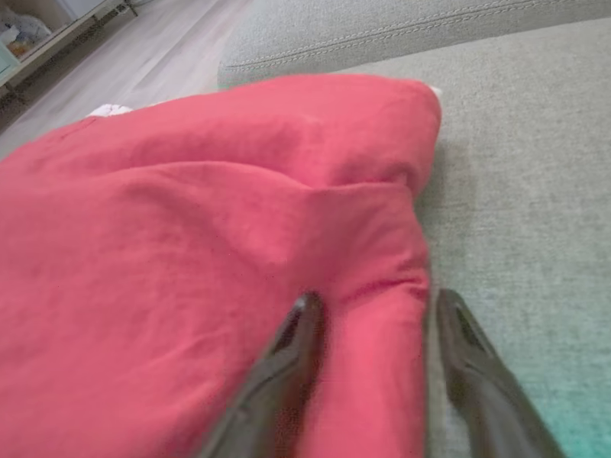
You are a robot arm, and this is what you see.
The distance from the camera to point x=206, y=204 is 0.106 metres.
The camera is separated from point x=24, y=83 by 2.478 metres.
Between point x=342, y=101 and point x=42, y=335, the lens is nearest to point x=42, y=335.
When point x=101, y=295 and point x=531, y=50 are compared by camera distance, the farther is point x=531, y=50.
